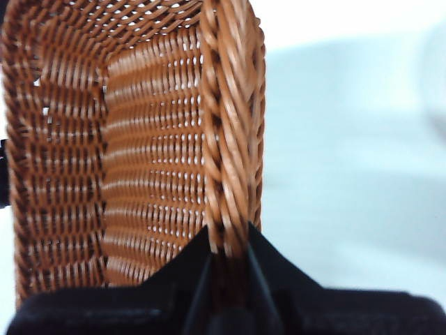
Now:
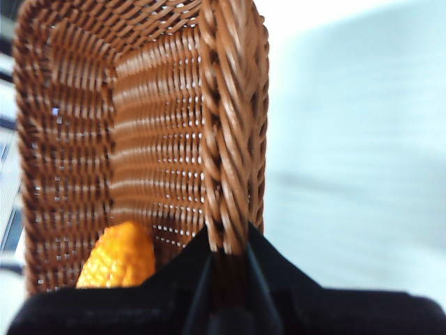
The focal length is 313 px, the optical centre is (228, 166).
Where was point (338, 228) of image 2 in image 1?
hidden
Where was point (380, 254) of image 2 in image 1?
[275, 193]
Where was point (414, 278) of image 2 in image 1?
[297, 207]
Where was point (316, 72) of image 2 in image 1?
hidden
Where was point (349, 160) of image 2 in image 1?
hidden
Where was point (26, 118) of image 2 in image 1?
moved
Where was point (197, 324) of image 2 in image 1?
on the gripper
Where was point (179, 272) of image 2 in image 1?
on the gripper
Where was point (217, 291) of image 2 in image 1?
on the gripper
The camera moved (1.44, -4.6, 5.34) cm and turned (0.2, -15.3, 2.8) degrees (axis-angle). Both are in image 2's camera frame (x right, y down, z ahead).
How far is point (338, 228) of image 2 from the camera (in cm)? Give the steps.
Same point in image 1: hidden, so can't triangulate
Depth ≈ 28.3 cm
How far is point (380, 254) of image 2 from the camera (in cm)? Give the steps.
Same point in image 1: (275, 193)
Lens distortion: small
Corrected for the turn = (275, 193) rotated by (-0.2, 15.3, -2.8) degrees = (368, 192)
Parallax in y = 192 − 254 = -62 px
Pixels from centre = 192 − 166 = 26 px
Depth = (focal length × move down − pixels from centre × move ahead) ÷ parallax = (313 × (-4.6) − 26 × 5.34) ÷ (-62) = (-1439.8 − 138.84) ÷ (-62) = -1578.64 ÷ (-62) = 25.5 cm
